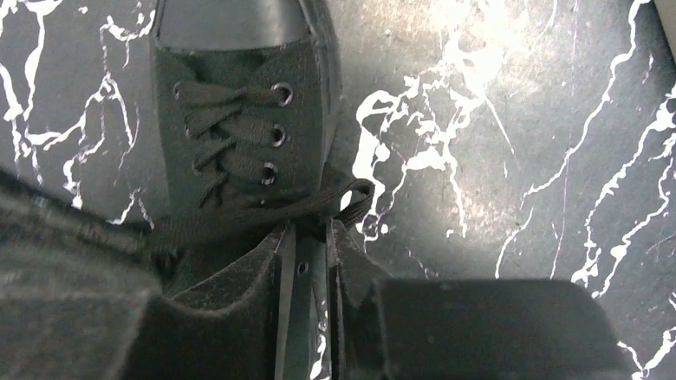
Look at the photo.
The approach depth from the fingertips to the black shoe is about 2.2 in.
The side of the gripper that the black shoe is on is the left.
